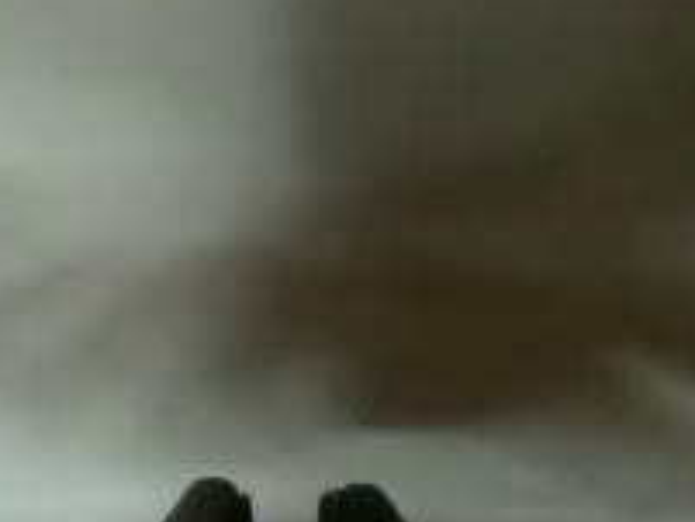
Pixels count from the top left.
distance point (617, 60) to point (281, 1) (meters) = 0.037
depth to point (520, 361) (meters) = 0.132
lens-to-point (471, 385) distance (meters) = 0.134
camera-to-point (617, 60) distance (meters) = 0.117
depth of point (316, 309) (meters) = 0.134
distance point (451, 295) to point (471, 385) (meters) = 0.012
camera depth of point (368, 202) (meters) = 0.128
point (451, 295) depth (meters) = 0.129
